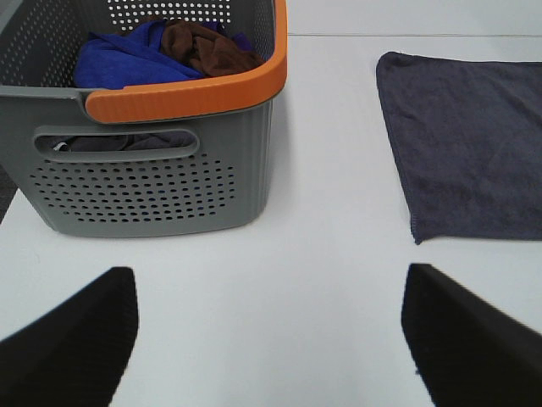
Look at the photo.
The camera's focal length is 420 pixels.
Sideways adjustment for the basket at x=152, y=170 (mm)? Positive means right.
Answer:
-93
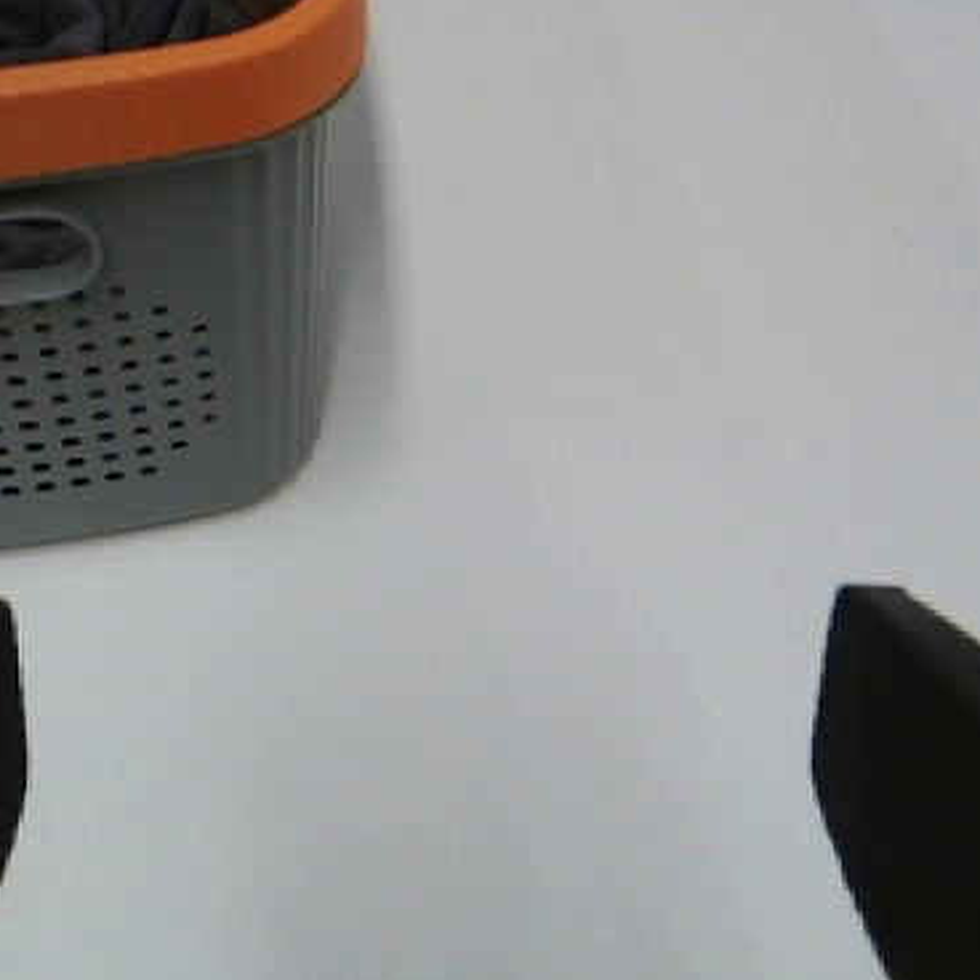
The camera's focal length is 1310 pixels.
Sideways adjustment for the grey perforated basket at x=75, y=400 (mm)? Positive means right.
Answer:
-95
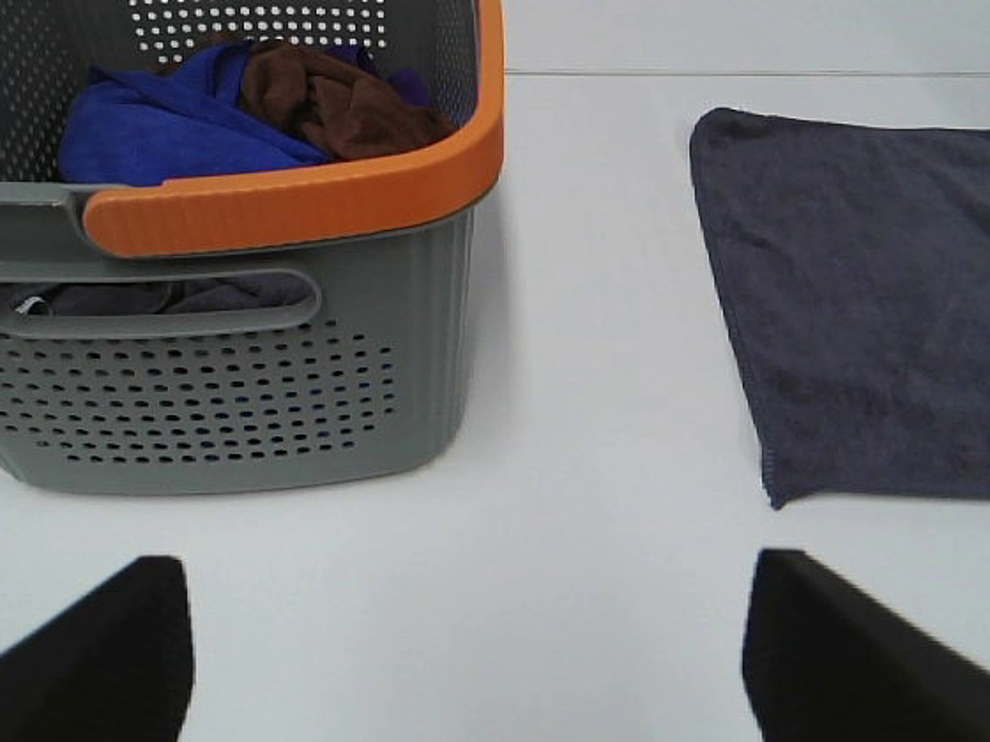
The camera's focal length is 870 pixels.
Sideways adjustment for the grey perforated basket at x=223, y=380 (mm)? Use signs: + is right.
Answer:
-96
